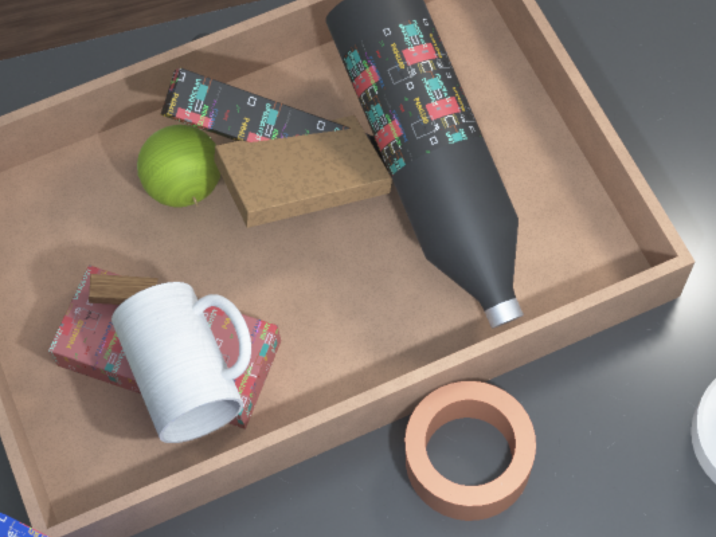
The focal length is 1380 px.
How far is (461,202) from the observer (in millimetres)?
1169

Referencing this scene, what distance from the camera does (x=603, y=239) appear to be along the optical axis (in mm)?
1285

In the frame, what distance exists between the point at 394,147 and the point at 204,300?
210 millimetres

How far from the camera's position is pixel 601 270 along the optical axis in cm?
127.2

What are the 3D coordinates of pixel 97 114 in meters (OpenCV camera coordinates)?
(-0.251, -0.148, 1.326)

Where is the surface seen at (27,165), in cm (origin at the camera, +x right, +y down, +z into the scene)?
(-32.2, -10.0, 134.1)

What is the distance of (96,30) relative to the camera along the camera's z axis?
7.399ft

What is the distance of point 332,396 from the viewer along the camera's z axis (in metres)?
1.230

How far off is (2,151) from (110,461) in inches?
12.68

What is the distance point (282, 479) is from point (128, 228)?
0.949 ft

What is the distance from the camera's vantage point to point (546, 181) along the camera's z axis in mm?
1313

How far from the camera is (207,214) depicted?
1312mm

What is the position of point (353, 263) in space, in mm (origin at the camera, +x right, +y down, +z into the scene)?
(-4, -4, 1284)

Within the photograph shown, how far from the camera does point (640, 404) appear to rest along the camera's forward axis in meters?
1.220

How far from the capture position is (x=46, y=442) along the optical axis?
122.2cm

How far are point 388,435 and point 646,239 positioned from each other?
293 mm
